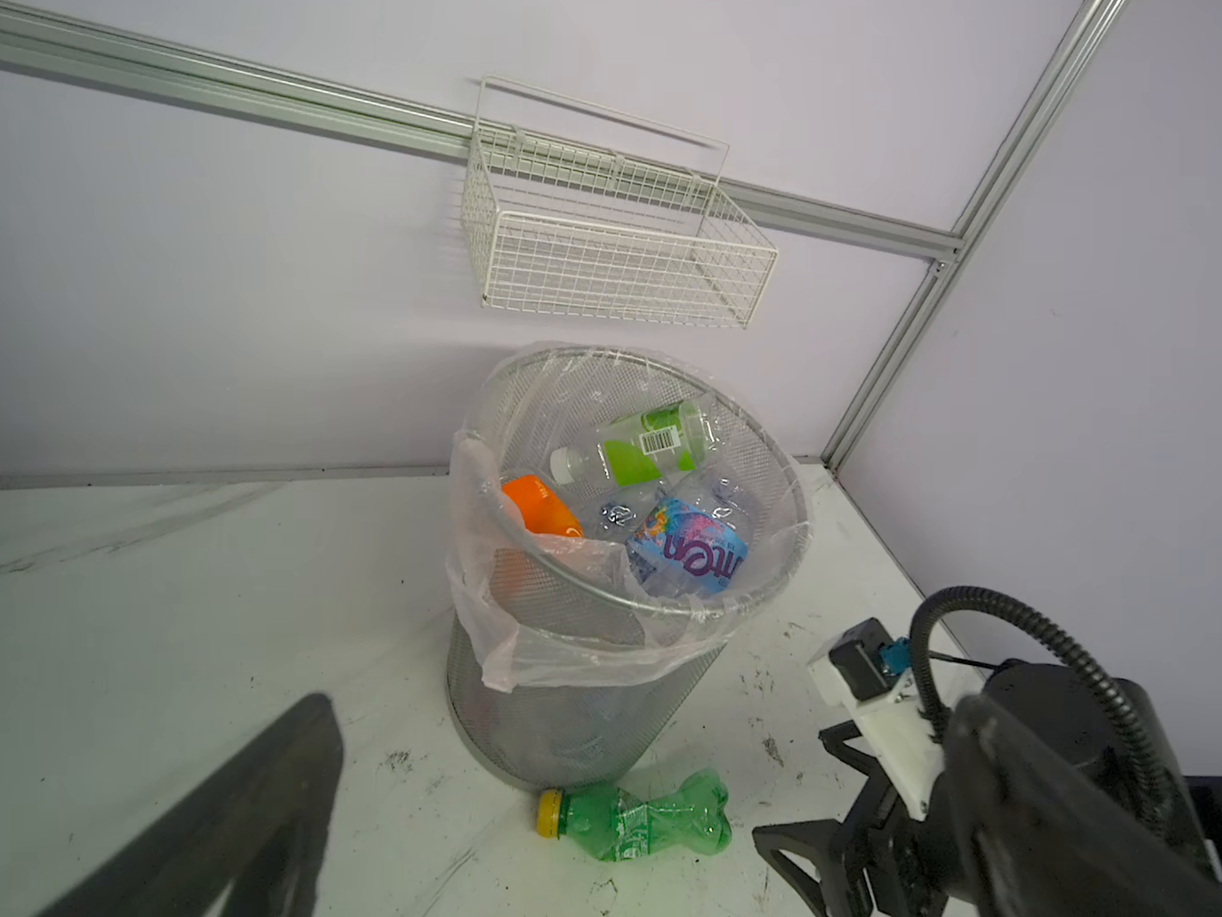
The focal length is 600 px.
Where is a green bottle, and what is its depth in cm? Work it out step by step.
Position in the image: (620, 826)
Edges: (537, 828), (724, 810)
Span in pixels = √((724 - 537)² + (828 - 810)²) = 188 px
Physical span ≈ 15.1 cm
Distance from the camera = focal length × physical span / span in pixels = 600 × 15.1 / 188 = 48.2 cm
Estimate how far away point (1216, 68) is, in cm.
63.8
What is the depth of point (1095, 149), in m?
0.738
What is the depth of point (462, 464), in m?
0.386
